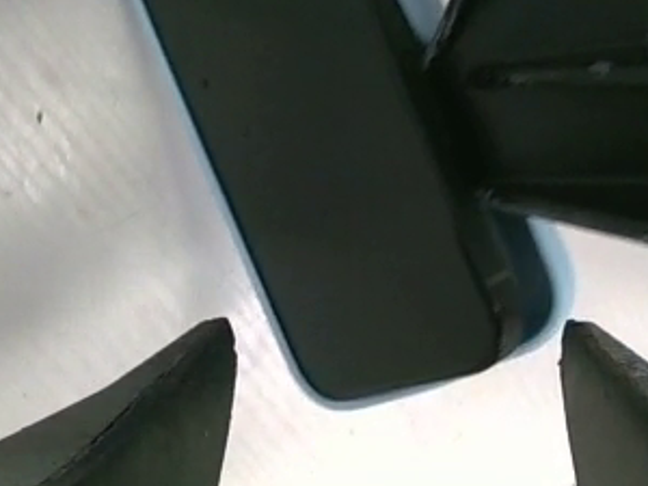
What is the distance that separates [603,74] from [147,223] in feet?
0.451

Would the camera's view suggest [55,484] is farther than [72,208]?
No

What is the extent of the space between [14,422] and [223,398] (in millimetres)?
101

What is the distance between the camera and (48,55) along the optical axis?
8.40 inches

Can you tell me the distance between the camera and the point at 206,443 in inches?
5.05

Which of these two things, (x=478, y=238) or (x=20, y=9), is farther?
(x=20, y=9)

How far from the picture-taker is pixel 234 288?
0.239 metres

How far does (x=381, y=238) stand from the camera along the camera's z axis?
0.555 feet

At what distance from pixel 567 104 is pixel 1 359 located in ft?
0.502

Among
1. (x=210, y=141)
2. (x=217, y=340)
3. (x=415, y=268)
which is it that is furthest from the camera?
(x=210, y=141)

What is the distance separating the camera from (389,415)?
26.4 centimetres

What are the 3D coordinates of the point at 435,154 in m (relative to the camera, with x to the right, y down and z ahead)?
(0.020, -0.016, 0.153)

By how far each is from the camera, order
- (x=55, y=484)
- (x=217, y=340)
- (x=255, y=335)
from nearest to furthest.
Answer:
(x=55, y=484) → (x=217, y=340) → (x=255, y=335)

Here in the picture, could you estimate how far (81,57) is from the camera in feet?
0.710

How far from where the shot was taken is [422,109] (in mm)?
153

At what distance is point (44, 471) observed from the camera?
86 mm

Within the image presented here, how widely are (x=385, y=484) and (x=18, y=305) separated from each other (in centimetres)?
12.3

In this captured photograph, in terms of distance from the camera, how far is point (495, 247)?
153mm

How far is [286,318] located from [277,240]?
0.020 m

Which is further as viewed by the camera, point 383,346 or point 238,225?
point 238,225

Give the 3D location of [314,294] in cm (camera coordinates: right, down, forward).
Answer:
(-0.2, 1.2, 19.1)

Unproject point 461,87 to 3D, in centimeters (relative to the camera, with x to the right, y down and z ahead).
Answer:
(2.5, -2.8, 14.9)
